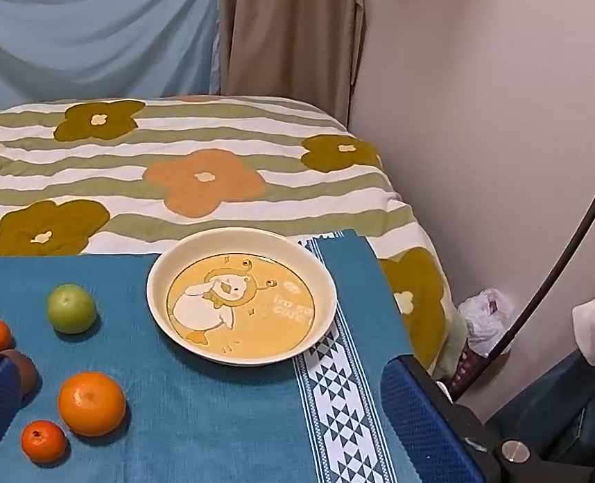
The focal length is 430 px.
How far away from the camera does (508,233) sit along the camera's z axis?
912mm

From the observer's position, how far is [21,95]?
1.38 meters

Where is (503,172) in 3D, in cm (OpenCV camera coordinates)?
(49.5, -15.7, 91.2)

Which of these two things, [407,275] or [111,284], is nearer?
[111,284]

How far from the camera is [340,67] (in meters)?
1.52

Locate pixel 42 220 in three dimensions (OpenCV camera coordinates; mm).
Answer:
(-538, -45, 789)

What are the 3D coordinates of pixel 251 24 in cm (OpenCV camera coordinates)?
(-13.3, -77.9, 138.6)

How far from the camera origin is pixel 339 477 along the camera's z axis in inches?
12.86

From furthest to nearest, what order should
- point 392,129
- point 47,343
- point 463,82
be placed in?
point 392,129 > point 463,82 > point 47,343

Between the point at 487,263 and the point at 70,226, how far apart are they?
0.97m

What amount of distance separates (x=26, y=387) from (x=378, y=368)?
346 mm

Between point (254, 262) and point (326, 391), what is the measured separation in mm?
189

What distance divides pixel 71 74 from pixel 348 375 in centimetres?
158.0

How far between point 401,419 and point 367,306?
1.242 feet

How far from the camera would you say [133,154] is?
104.4cm

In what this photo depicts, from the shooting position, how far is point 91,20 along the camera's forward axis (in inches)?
51.99

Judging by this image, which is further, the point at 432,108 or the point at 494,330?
the point at 432,108

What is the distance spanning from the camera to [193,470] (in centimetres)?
30.9

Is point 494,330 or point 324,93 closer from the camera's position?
point 494,330

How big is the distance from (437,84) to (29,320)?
1121mm

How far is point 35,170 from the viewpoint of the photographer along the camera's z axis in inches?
37.04

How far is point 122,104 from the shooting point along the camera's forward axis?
1231mm

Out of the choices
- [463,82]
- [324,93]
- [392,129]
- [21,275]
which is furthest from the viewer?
[324,93]
